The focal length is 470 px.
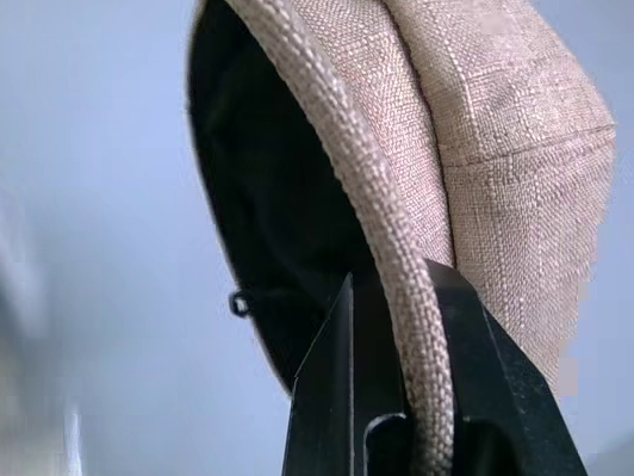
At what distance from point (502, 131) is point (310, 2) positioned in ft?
0.15

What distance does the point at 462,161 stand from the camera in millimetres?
94

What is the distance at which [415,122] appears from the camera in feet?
0.31

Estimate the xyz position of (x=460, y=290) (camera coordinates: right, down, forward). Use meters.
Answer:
(0.024, 0.009, 0.079)

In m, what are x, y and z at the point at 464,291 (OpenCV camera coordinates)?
(0.025, 0.009, 0.079)

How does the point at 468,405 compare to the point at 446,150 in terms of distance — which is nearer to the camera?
the point at 468,405

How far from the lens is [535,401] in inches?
2.34

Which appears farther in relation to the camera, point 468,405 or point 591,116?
point 591,116

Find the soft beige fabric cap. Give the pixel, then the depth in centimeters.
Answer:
(473, 111), 9.2 centimeters

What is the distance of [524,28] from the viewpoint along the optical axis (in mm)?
109

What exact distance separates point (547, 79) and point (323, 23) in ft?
0.17

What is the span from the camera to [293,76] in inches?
2.63

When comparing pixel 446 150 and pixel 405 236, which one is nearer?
pixel 405 236

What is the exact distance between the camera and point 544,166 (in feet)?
0.31

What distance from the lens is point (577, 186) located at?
0.328 feet

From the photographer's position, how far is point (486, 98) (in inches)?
3.66
